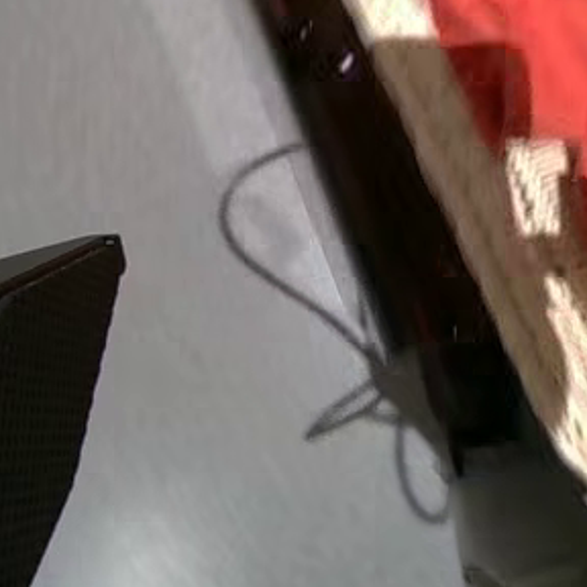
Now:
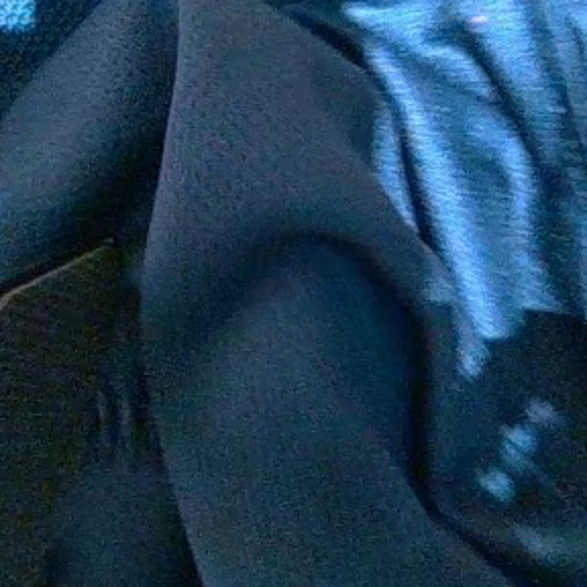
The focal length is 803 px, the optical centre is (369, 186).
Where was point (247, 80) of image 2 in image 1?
out of view
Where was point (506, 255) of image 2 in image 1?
out of view
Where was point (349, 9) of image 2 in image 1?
out of view
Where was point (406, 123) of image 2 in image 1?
out of view
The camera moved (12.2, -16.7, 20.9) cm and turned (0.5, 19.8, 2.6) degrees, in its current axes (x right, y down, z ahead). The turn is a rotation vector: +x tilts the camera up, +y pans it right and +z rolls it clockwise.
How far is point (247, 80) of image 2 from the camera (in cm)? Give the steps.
In image 1: out of view, so can't triangulate
Depth ≈ 9.7 cm
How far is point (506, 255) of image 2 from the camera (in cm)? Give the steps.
In image 1: out of view, so can't triangulate
Depth ≈ 12.1 cm
